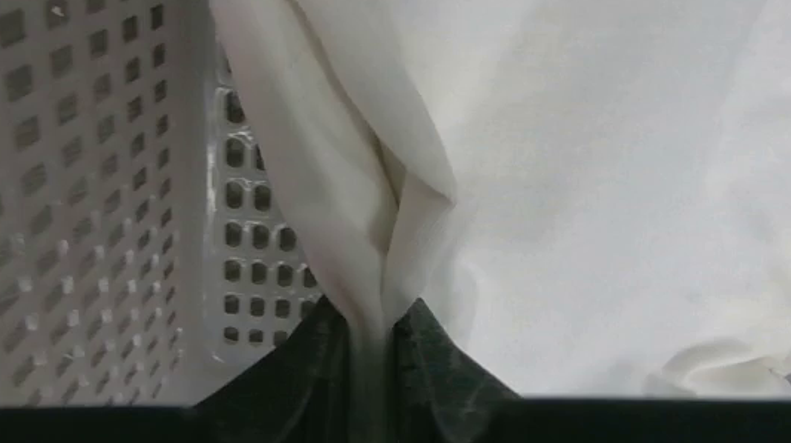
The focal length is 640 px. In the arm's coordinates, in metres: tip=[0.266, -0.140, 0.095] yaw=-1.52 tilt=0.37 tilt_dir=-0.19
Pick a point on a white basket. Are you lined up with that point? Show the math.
White basket: pixel (69, 264)
Going straight down, the gripper lands at: (358, 205)
Offset right in the picture ≈ -0.071 m
Offset up in the picture ≈ 0.006 m, ignoring height (the point only appears below the landing spot because of the viewpoint)
Picture right, in the arm's axes = (cos(yaw), sin(yaw)) = (cos(-1.52), sin(-1.52)) = (0.051, -0.999)
Picture up, in the arm's axes = (-sin(yaw), cos(yaw)) = (0.999, 0.051)
Move = offset right × picture right + offset up × picture up = -0.071 × (0.051, -0.999) + 0.006 × (0.999, 0.051) = (0.002, 0.071) m
Target = tip + move = (0.266, -0.140) + (0.002, 0.071) = (0.268, -0.069) m
Distance to move = √(0.002² + 0.071²) = 0.071 m
Lined up (within 0.02 m)? 0.071 ≥ 0.02, so no
